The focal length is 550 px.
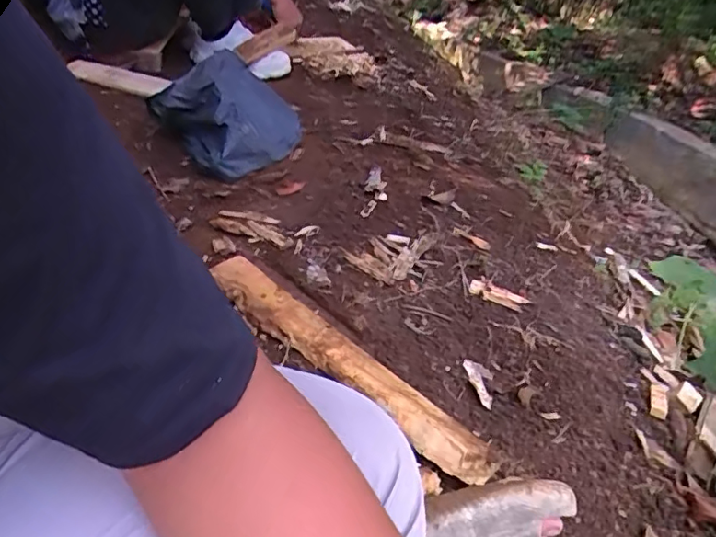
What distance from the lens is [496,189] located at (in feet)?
3.901

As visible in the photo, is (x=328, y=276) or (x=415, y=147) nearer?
(x=328, y=276)

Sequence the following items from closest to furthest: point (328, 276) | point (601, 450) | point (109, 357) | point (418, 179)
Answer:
point (109, 357) < point (601, 450) < point (328, 276) < point (418, 179)

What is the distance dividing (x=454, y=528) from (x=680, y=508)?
376 millimetres

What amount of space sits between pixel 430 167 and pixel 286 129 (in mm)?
315

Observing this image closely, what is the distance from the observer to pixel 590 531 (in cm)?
57.2

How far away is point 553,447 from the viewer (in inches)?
25.25

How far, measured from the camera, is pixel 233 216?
0.916 meters

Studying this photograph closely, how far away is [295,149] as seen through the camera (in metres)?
1.136

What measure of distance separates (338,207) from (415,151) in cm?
34.7

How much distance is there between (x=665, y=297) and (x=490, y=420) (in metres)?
0.778

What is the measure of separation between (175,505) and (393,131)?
1.160 meters

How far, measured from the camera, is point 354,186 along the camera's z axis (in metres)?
1.036

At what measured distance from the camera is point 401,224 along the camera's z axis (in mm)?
948

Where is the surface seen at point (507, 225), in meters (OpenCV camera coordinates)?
(0.295, -0.084, 1.091)

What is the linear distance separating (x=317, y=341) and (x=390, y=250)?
0.251 metres

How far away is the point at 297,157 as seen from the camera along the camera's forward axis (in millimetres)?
1126

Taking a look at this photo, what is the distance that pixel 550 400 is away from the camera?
2.318ft

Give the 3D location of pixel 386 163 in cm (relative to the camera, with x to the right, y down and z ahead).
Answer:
(6.1, -22.8, 119.8)

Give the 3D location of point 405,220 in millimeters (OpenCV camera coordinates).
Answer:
(82, -84, 961)

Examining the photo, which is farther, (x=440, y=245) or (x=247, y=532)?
(x=440, y=245)

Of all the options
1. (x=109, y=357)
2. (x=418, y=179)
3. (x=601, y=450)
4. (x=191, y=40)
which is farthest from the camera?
(x=191, y=40)

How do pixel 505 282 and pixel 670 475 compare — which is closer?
pixel 670 475
